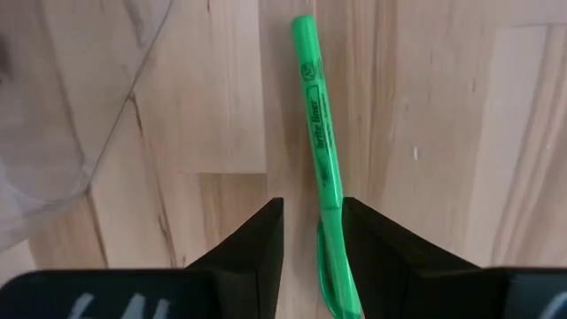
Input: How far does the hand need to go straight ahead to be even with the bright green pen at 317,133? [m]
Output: Moving straight along its axis, the tool tip reaches the level of the bright green pen at 317,133 after 0.016 m.
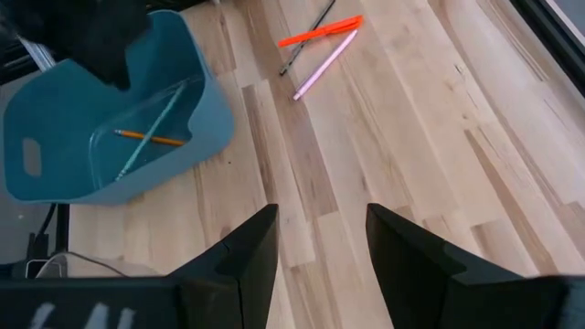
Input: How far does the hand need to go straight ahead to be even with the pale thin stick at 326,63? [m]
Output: Moving straight along its axis, the tool tip reaches the level of the pale thin stick at 326,63 after 0.376 m.
